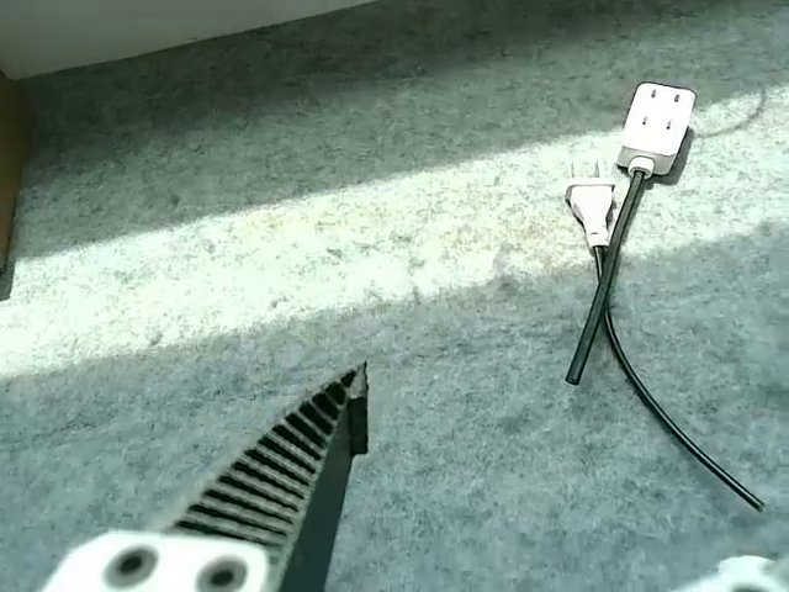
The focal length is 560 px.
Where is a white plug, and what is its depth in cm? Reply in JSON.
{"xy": [658, 116], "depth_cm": 29.1}
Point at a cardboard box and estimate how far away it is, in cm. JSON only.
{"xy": [15, 105], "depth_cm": 36.2}
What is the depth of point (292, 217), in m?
0.305
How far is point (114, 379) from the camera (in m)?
0.262
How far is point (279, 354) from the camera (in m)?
0.260
